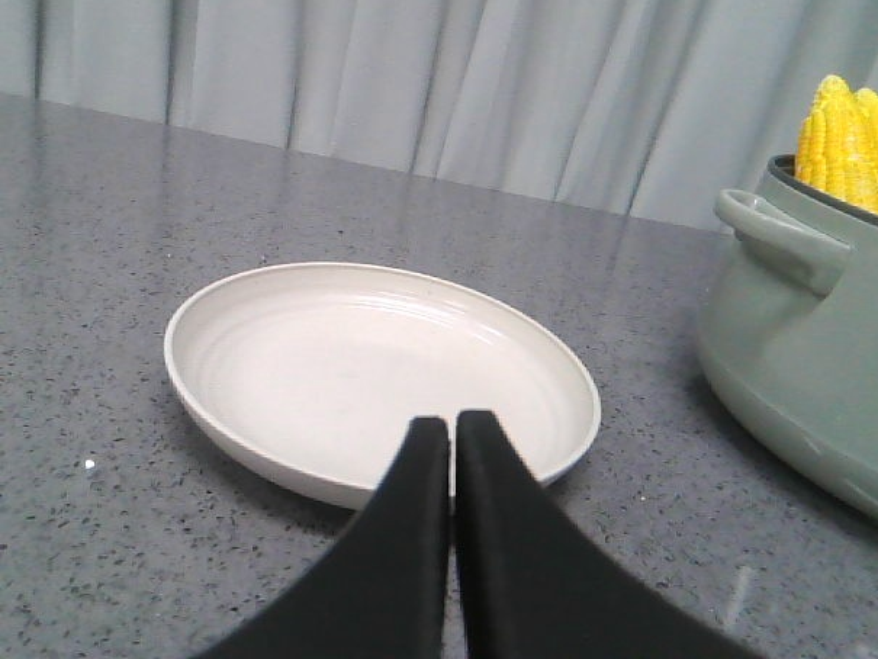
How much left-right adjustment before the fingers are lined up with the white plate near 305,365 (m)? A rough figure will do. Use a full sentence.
Measured left/right from the fingertips, the white plate near 305,365 sits 0.06 m to the left.

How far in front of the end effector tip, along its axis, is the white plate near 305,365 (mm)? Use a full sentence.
Looking down the gripper's axis, the fingertips are behind the white plate near 305,365 by 207 mm.

